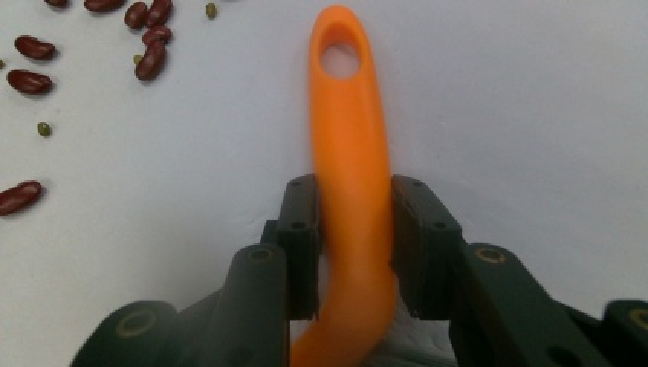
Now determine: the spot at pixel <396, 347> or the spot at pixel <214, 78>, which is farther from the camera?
spot at pixel <214, 78>
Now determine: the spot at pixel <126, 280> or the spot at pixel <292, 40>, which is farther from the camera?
spot at pixel <292, 40>
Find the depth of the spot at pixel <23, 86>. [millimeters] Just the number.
123
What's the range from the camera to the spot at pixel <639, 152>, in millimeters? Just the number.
116
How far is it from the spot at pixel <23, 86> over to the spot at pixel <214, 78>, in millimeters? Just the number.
71
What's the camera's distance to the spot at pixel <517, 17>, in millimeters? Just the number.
132
